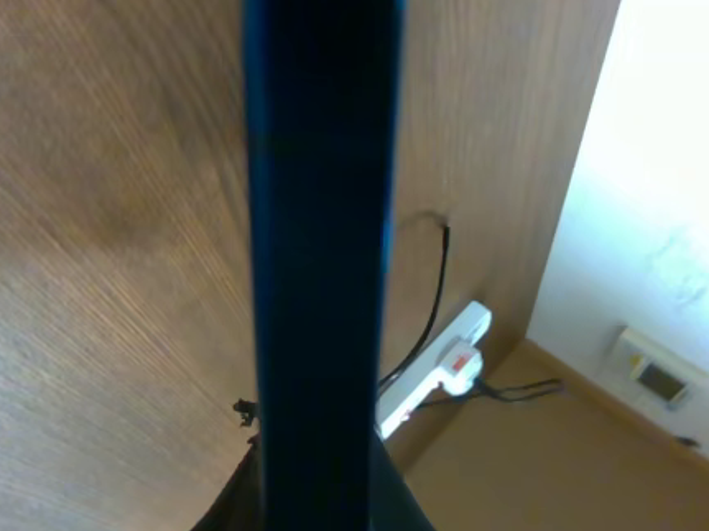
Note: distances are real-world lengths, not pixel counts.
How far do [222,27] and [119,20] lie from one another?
0.044 metres

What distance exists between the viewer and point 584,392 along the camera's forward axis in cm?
101.5

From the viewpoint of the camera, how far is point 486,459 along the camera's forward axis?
0.965 metres

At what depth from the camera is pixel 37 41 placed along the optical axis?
0.164 metres

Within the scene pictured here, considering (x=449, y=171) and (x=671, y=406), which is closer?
(x=449, y=171)

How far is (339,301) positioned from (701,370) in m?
0.873

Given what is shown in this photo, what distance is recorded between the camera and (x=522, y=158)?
52.7 centimetres

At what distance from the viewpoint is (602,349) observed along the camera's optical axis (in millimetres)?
908

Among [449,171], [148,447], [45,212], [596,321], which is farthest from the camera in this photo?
[596,321]

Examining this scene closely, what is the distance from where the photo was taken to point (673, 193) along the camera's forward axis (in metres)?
0.592

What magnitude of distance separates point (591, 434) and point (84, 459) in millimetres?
907

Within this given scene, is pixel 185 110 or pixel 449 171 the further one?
pixel 449 171

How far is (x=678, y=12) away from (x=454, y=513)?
2.592ft

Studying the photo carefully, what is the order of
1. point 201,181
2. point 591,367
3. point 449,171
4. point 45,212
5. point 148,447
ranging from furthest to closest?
point 591,367 > point 449,171 > point 148,447 > point 201,181 > point 45,212

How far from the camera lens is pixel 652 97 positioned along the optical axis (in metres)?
0.531

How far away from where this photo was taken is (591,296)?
82.8 centimetres

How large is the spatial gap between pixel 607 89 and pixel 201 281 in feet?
1.573

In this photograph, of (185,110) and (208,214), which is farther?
(208,214)

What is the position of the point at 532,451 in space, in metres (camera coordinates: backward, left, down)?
(-0.968, -0.314, 0.330)

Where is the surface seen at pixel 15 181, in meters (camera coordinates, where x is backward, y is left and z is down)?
(-0.184, 0.121, -0.030)

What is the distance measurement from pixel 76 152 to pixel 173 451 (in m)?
0.238

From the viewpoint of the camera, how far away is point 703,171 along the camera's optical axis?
549 millimetres

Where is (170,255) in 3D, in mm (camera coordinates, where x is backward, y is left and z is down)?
(-258, 91, -5)
